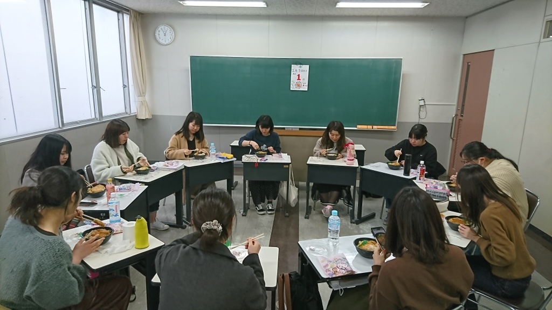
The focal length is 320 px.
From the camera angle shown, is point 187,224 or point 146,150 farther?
point 146,150

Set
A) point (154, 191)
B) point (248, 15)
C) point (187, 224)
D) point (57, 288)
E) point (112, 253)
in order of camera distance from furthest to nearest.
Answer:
point (248, 15) > point (187, 224) > point (154, 191) > point (112, 253) > point (57, 288)

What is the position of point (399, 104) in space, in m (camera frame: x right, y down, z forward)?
(2.23, -0.91, 5.84)

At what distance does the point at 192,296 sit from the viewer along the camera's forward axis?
4.11ft

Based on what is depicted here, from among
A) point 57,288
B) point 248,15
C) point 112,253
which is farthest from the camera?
point 248,15

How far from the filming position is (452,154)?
5836mm

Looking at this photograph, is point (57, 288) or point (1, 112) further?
point (1, 112)

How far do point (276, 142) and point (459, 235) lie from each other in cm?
283

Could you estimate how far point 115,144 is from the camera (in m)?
3.30

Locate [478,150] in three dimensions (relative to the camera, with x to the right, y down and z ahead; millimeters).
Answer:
(1698, -34, 2707)

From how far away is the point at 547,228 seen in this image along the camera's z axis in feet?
11.7

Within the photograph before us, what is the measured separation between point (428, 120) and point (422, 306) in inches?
204

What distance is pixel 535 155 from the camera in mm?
3738

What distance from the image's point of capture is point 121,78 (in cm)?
576

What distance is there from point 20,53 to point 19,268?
3199 millimetres

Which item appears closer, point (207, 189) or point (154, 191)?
point (207, 189)

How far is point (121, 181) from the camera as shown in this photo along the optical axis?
125 inches

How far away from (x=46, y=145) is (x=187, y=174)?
1454 millimetres

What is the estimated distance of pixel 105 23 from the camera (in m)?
5.21

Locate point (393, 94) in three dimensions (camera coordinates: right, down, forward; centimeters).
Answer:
(205, -106, 566)

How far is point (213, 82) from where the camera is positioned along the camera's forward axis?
587 centimetres

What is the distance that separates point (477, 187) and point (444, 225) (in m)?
0.55

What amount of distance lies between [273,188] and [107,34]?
12.3 feet
